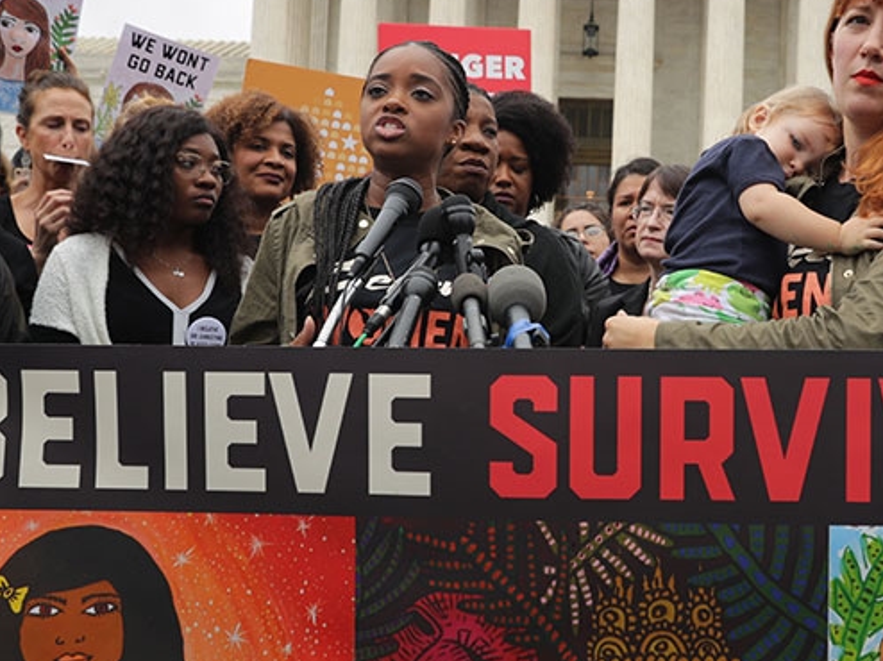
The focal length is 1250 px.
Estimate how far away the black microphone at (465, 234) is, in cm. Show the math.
Edge pixels: (458, 194), (469, 273)
Real size parallel to the image plane ≈ 17.3 cm
Size in pixels = √((469 - 458)² + (273 - 194)²) = 80 px
Distance = focal length · real size / size in pixels = 1250 · 17.3 / 80 = 270.3 cm
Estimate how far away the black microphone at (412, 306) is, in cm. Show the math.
Edge pixels: (427, 267), (398, 348)
Real size parallel to the image plane ≈ 17.6 cm
Size in pixels = √((427 - 398)² + (348 - 267)²) = 86 px
Distance = focal length · real size / size in pixels = 1250 · 17.6 / 86 = 255.8 cm
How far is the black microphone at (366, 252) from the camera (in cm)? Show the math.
Edge pixels: (417, 183), (313, 342)
Real size parallel to the image plane ≈ 42.1 cm
Size in pixels = √((417 - 313)² + (342 - 183)²) = 190 px
Distance = focal length · real size / size in pixels = 1250 · 42.1 / 190 = 277.0 cm
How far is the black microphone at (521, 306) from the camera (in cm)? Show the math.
Edge pixels: (517, 264), (517, 349)
Real size parallel to the image plane ≈ 17.6 cm
Size in pixels = 349 - 264 = 85 px
Distance = focal length · real size / size in pixels = 1250 · 17.6 / 85 = 258.8 cm
